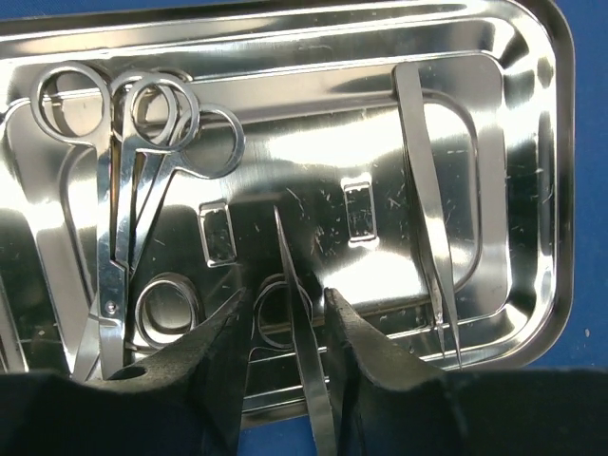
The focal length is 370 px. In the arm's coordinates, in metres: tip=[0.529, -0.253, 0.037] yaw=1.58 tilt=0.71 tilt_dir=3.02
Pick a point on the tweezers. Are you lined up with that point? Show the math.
Tweezers: at (433, 246)
Spot straight below the gripper: (288, 287)
Error right in the image ≈ 0.063 m
Error up in the image ≈ 0.016 m
Image right, in the arm's axes = (cos(yaw), sin(yaw)) = (cos(1.58), sin(1.58)) = (-0.009, 1.000)
Image up, in the arm's axes = (-sin(yaw), cos(yaw)) = (-1.000, -0.009)
Move = error right * image right + error up * image up = 0.063 * (-0.009, 1.000) + 0.016 * (-1.000, -0.009) = (-0.017, 0.063) m
New position = tip + move = (0.529, -0.253) + (-0.017, 0.063) = (0.512, -0.190) m
Distance to move = sqrt((-0.017)^2 + 0.063^2) = 0.065 m
Lined up (within 0.02 m)? 0.065 >= 0.02, so no
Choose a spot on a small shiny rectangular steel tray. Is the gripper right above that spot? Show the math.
Small shiny rectangular steel tray: at (302, 75)
Spot straight below the gripper: (288, 287)
Error right in the image ≈ 0.005 m
Error up in the image ≈ 0.085 m
Image right, in the arm's axes = (cos(yaw), sin(yaw)) = (cos(1.58), sin(1.58)) = (-0.009, 1.000)
Image up, in the arm's axes = (-sin(yaw), cos(yaw)) = (-1.000, -0.009)
Move = error right * image right + error up * image up = 0.005 * (-0.009, 1.000) + 0.085 * (-1.000, -0.009) = (-0.085, 0.004) m
New position = tip + move = (0.529, -0.253) + (-0.085, 0.004) = (0.444, -0.249) m
Distance to move = sqrt((-0.085)^2 + 0.004^2) = 0.085 m
Lined up (within 0.02 m)? 0.085 >= 0.02, so no
